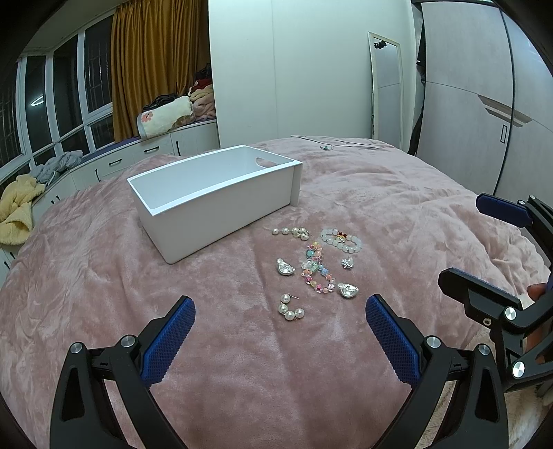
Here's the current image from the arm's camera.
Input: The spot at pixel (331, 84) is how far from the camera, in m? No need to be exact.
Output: The depth is 1.18 m.
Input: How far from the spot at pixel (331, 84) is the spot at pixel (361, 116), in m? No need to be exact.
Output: Roughly 0.38 m.
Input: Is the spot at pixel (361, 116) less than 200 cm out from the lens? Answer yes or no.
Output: yes
